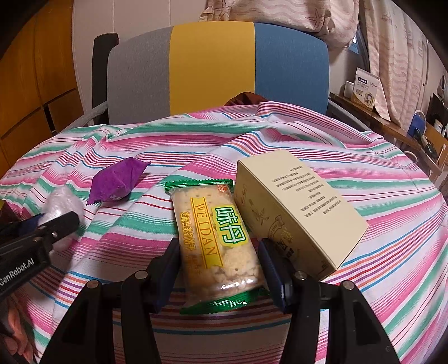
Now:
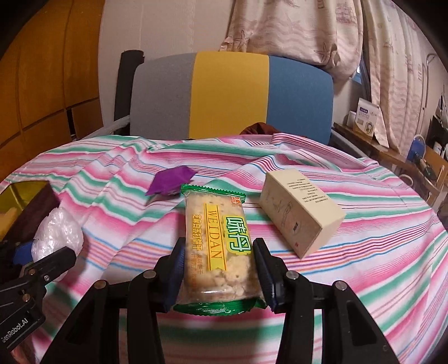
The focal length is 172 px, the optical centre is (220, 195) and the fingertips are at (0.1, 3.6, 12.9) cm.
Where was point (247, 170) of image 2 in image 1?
[221, 154]
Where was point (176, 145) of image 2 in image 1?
[137, 128]
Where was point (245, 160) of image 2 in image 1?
[221, 139]
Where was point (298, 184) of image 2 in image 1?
[291, 180]
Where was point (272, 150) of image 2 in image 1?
[257, 124]
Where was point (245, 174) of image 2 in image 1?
[219, 160]
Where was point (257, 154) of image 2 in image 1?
[237, 130]
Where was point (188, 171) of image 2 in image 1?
[136, 164]
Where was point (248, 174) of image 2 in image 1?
[222, 160]
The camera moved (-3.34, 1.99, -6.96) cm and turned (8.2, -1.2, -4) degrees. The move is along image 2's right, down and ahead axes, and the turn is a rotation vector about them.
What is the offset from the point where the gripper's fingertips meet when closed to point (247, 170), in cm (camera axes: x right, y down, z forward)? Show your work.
Same point in image 1: (221, 154)
Lens distortion: small
Corrected for the turn = (221, 154) rotated by (-8.2, 1.2, 4) degrees = (226, 180)
Parallax in x = 226 − 247 = -21 px
Pixels from centre = 226 − 220 = 6 px
Depth = (focal length × move right − pixels from centre × move ahead) ÷ parallax = (172 × (-3.34) − 6 × (-6.96)) ÷ (-21) = (-574.48 − (-41.76)) ÷ (-21) = -532.72 ÷ (-21) = 25.4 cm
Right of the camera = (x − centre x) × depth ÷ focal length = (247 − 220) × 25.4 ÷ 172 = 4.0 cm
Down from the camera = (y − centre y) × depth ÷ focal length = (170 − 195) × 25.4 ÷ 172 = -3.7 cm
Offset = (right, down, depth) − fingertips = (4.0, -3.7, 25.4) − (0.1, 3.6, 12.9) = (3.9, -7.3, 12.5) cm
Between the fingers? no
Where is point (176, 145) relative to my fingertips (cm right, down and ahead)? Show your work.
Same point in image 1: (137, 128)
Lens distortion: too large to triangulate
Estimated depth ≈ 31.9 cm
Right of the camera ≈ -8.5 cm
Down from the camera ≈ -9.9 cm
Offset = (right, down, depth) − fingertips = (-8.5, -9.9, 31.9) − (0.1, 3.6, 12.9) = (-8.6, -13.5, 19.0) cm
Between the fingers? no
